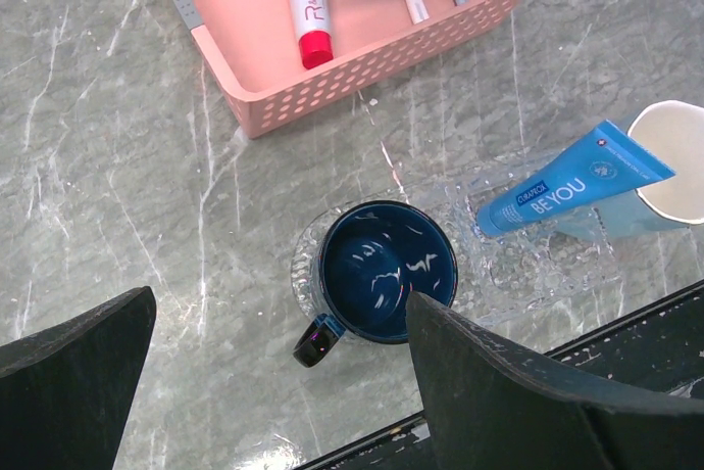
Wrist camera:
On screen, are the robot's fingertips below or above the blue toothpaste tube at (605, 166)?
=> Below.
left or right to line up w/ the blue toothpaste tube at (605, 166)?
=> Right.
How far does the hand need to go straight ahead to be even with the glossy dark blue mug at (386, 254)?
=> 0.13m.
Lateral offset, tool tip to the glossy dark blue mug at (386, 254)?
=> Right by 0.07m.
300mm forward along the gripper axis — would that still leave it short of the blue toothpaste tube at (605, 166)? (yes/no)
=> No.
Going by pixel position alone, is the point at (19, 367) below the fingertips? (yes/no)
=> Yes.
